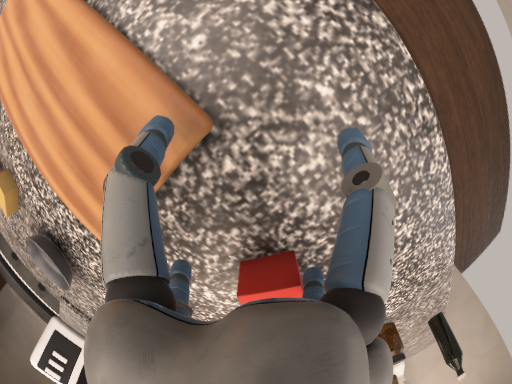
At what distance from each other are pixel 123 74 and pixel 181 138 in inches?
3.38

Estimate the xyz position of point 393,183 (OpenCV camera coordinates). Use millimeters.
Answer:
(158, -10, 189)

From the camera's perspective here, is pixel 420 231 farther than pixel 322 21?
Yes

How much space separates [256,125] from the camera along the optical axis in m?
0.168

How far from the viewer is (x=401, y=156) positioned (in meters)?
0.175

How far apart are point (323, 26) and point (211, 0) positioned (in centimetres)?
10.2

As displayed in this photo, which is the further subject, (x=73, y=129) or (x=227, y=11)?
(x=73, y=129)

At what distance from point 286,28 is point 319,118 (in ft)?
0.287

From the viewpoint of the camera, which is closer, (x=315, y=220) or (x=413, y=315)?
(x=315, y=220)

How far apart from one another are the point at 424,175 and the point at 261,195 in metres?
0.206

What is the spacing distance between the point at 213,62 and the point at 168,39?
5.2cm

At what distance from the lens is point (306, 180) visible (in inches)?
7.49

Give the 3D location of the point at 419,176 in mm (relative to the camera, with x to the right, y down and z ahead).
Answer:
(200, -19, 184)

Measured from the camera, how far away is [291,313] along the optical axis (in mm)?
29

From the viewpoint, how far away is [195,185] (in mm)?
195

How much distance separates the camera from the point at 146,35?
12.5cm

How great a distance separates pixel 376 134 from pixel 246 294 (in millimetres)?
212

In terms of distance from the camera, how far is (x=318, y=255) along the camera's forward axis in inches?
9.29

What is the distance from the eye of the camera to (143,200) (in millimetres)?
61

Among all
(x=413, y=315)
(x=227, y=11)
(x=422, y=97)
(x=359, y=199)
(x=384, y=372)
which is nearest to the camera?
(x=384, y=372)

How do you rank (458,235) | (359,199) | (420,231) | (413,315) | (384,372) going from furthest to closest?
(458,235)
(413,315)
(420,231)
(359,199)
(384,372)

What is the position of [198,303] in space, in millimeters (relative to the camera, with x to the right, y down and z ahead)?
(-99, 192, 294)

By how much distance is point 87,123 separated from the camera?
0.144 m
